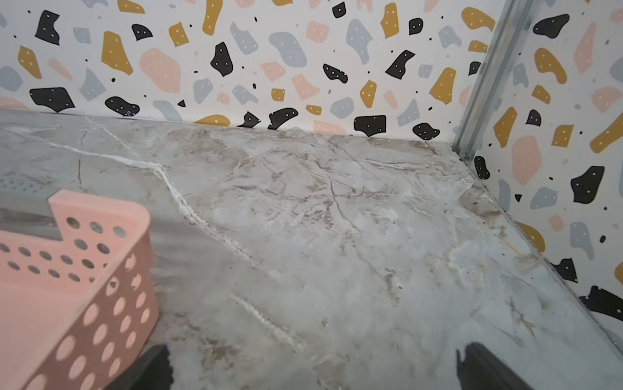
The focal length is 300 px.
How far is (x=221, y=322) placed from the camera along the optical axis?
8.52 inches

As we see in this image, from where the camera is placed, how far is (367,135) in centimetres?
50.4

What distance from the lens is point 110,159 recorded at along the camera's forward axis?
1.165 feet

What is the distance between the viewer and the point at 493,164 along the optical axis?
0.455 m

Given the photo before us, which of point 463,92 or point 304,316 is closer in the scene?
point 304,316

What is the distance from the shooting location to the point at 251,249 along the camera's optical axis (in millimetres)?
271

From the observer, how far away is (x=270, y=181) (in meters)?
0.351

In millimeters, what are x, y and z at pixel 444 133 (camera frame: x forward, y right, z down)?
(507, 228, -98)

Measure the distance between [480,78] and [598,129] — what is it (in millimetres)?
179

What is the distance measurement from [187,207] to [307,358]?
0.183 meters

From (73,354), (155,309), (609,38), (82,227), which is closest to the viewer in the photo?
(73,354)

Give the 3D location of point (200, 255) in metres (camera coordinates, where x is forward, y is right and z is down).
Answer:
(0.260, -0.094, 0.049)

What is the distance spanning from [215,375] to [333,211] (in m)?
0.177

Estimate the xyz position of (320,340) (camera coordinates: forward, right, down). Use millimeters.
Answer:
(212, 6, 95)

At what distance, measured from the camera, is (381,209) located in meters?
0.330

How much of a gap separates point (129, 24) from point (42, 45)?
4.97 inches

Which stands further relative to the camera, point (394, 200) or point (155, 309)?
point (394, 200)

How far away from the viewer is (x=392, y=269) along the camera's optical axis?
0.267m

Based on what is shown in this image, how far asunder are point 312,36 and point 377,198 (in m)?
0.238

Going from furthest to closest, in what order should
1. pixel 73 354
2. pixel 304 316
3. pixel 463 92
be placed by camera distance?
1. pixel 463 92
2. pixel 304 316
3. pixel 73 354

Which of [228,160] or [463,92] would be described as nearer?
[228,160]

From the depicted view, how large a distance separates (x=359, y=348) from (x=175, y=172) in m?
0.265

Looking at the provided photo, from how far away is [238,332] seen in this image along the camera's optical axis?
212mm
